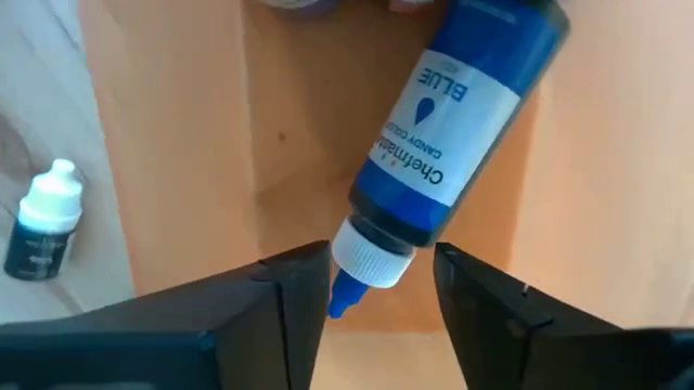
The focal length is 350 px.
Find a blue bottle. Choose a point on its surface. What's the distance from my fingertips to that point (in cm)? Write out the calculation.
Where the fingertips would meet: pixel (388, 255), depth ≈ 10.9 cm
Blue bottle: pixel (485, 60), depth ≈ 9.3 cm
Ahead = object depth - fingertip depth = 9.3 - 10.9 = -1.6 cm
Right of the fingertips ≈ 2.4 cm
Down from the fingertips ≈ -5.4 cm
Distance = √(ahead² + right² + down²) = √((-1.6)² + 2.4² + (-5.4)²) = 6.1 cm
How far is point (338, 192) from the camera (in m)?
0.141
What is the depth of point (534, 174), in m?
0.138
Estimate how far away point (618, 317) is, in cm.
15.8
